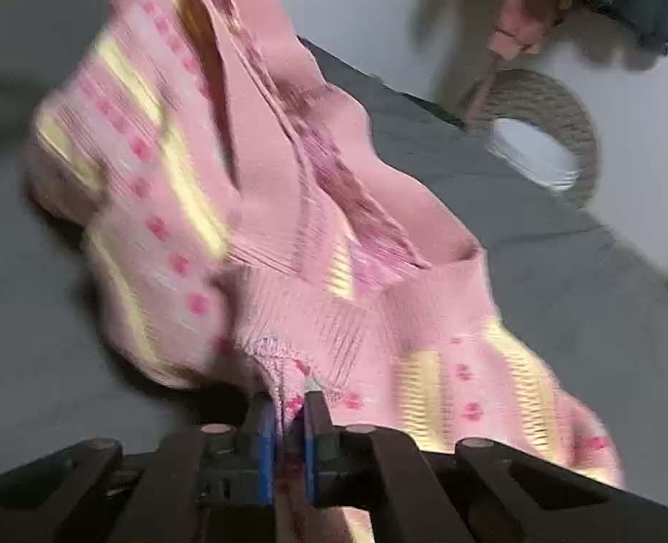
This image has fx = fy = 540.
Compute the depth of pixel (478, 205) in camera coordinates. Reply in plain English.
The distance from the camera to pixel (478, 205) comes out to 398 millimetres.

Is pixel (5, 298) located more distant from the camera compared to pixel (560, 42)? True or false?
False.

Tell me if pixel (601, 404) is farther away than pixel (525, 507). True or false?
True.

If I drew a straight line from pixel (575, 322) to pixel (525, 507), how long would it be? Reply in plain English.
Measured point to point, pixel (575, 322) and pixel (525, 507) are 287 millimetres apart.

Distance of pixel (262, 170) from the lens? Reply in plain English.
Pixel (262, 170) appears at a camera distance of 201 millimetres.

